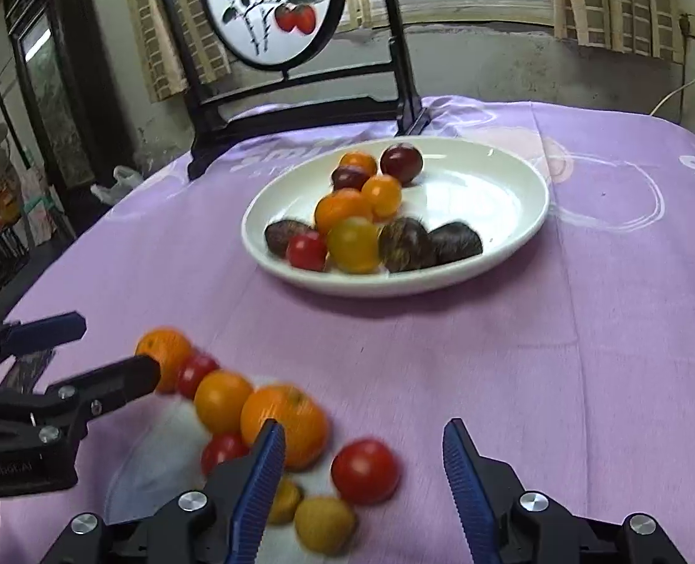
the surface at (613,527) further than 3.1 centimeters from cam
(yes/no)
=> Yes
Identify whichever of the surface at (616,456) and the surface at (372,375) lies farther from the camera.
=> The surface at (372,375)
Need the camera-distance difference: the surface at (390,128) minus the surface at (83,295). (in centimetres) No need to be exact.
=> 15 centimeters
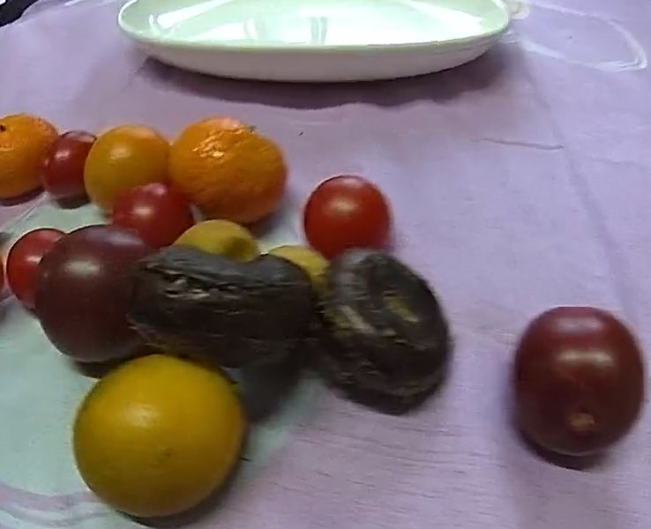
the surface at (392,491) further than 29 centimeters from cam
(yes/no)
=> No
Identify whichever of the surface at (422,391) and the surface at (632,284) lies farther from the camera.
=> The surface at (632,284)
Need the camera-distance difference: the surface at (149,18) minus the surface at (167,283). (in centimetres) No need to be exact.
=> 23 centimeters
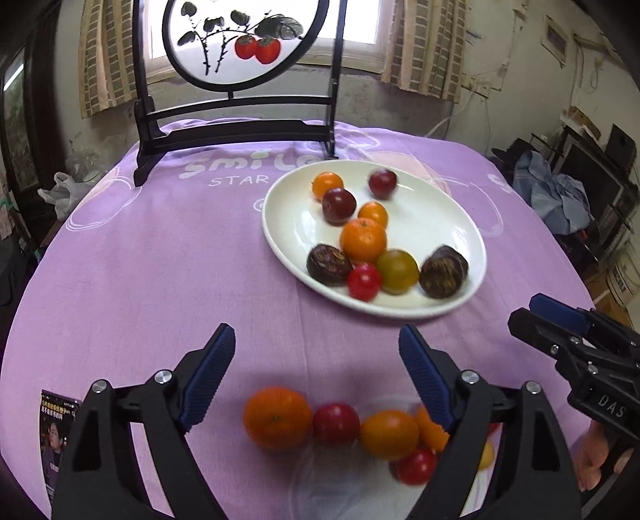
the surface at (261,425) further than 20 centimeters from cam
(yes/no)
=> No
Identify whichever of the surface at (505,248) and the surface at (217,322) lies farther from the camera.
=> The surface at (505,248)
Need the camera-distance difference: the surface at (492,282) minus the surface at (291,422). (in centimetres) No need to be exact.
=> 12 centimeters
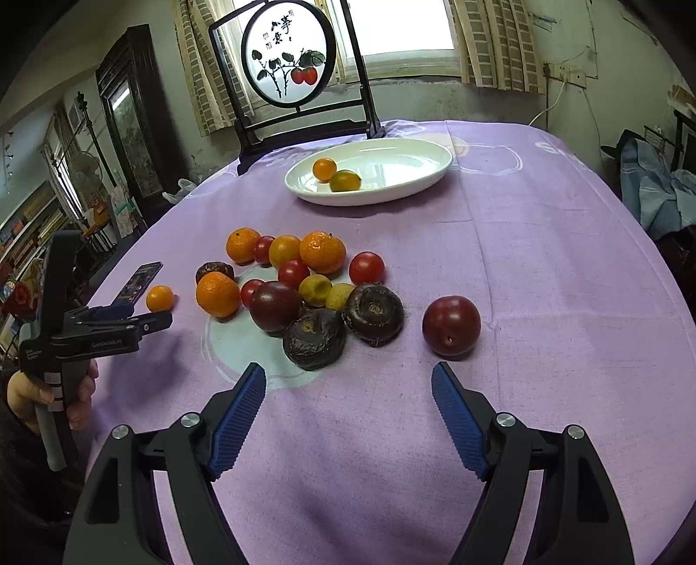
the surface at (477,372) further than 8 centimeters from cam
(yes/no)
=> Yes
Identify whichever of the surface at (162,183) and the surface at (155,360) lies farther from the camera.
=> The surface at (162,183)
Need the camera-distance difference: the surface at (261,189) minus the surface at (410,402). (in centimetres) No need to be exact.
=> 30 centimeters
